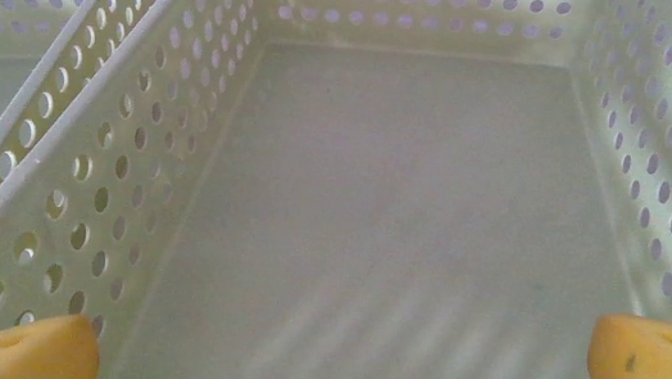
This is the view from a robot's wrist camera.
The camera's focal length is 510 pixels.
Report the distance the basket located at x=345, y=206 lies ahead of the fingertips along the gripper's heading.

0.126 m

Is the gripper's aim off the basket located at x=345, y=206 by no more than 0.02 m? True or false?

False

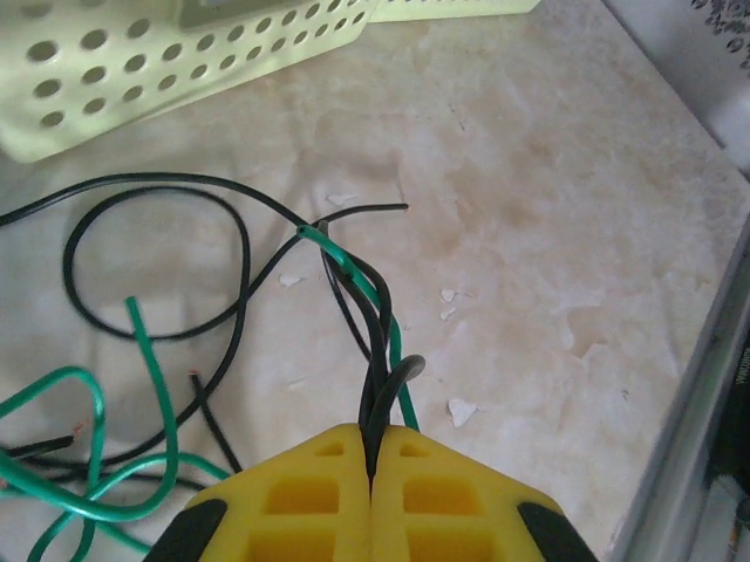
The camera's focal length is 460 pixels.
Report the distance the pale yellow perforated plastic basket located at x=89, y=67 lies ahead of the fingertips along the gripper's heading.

0.087 m

